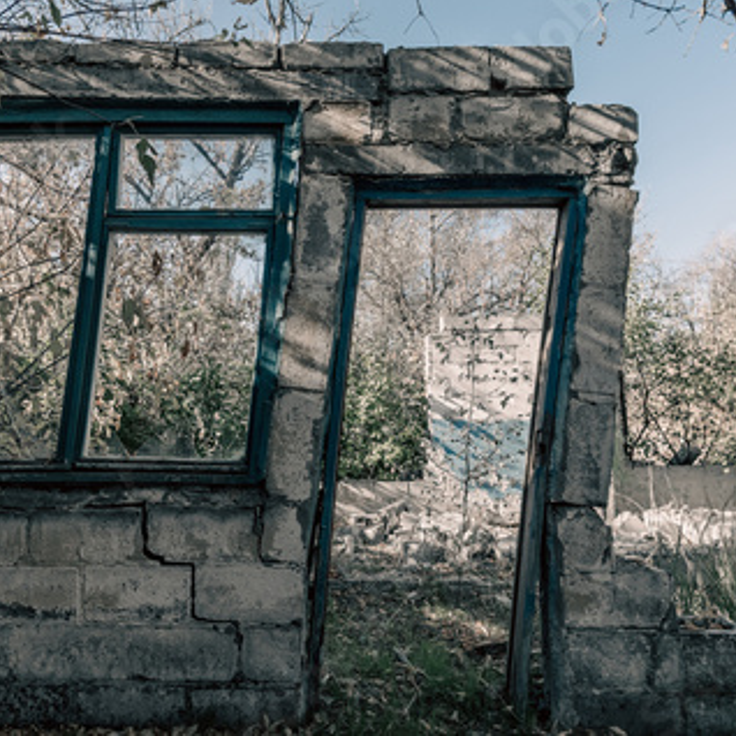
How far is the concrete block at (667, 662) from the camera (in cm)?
315.1
